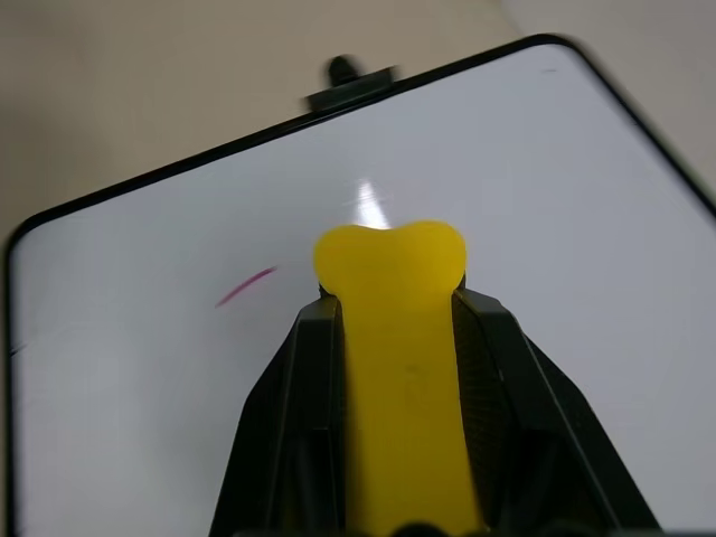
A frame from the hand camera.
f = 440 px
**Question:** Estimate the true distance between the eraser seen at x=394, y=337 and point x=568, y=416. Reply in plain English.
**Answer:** The eraser seen at x=394, y=337 and point x=568, y=416 sit about 3.8 centimeters from each other.

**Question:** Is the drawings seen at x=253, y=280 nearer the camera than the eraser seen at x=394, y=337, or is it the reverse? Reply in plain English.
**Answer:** Of the drawings seen at x=253, y=280 and the eraser seen at x=394, y=337, the camera is closer to the eraser.

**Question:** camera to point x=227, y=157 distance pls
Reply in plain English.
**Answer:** Judging by eye, point x=227, y=157 is 14.3 centimeters from the camera.

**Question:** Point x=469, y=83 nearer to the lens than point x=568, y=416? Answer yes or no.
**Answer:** No.

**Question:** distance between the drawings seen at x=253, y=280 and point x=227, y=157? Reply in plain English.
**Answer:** The straight-line distance between the drawings seen at x=253, y=280 and point x=227, y=157 is 4.4 centimeters.

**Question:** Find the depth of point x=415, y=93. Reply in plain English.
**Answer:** The camera is separated from point x=415, y=93 by 14.6 centimeters.

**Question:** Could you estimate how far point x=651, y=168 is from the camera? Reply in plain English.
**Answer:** Seen from the camera, point x=651, y=168 lies at a depth of 13.2 centimeters.

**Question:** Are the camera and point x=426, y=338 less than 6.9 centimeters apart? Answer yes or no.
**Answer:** No.

